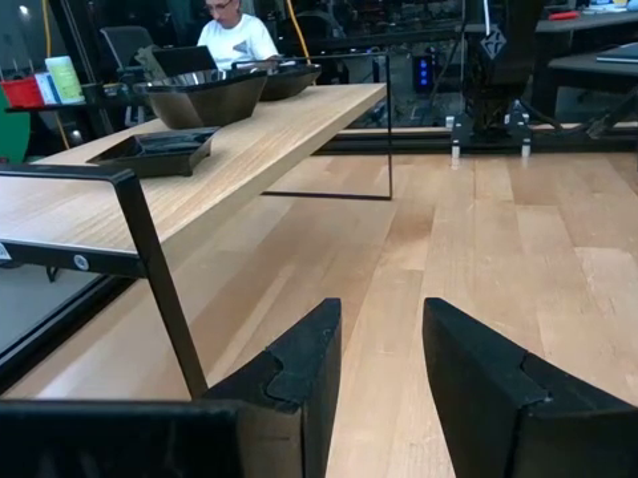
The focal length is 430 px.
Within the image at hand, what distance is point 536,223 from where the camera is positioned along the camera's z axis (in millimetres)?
458

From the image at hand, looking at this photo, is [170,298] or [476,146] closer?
[170,298]

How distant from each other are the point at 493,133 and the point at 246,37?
2.310 metres

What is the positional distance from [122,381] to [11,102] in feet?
9.796

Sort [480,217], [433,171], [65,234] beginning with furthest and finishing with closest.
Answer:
[433,171]
[480,217]
[65,234]

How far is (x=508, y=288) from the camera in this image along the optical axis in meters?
0.359

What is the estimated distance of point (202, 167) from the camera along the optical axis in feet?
0.884

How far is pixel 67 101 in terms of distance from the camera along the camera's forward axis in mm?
2496

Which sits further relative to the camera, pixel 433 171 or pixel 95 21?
pixel 95 21

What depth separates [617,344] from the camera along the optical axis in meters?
0.284

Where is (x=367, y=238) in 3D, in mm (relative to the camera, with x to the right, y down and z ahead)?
(55, -1, 475)

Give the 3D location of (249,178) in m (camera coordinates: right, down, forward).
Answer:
(-0.038, -0.034, 0.243)

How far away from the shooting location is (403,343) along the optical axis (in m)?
0.317

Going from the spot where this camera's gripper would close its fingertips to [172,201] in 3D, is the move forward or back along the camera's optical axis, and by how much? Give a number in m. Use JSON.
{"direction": "forward", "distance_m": 0.116}

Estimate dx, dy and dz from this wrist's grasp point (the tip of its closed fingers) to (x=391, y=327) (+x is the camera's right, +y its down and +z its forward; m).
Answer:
(0.040, 0.049, 0.226)

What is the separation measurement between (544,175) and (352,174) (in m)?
0.278

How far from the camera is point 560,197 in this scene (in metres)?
0.510

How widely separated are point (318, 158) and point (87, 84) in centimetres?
239.7

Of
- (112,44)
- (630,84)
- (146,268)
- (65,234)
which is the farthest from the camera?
(112,44)

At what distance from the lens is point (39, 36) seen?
11.679ft

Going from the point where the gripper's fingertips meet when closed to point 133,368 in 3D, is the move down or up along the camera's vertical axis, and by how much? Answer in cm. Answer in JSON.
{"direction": "down", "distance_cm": 7.9}

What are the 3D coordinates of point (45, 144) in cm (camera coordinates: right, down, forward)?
(-221.6, -77.3, 363.4)

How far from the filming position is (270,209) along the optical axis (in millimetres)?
589

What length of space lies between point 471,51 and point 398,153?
198 millimetres

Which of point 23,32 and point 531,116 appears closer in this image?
point 531,116

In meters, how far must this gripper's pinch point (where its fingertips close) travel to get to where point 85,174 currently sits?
0.127

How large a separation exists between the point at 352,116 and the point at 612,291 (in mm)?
267
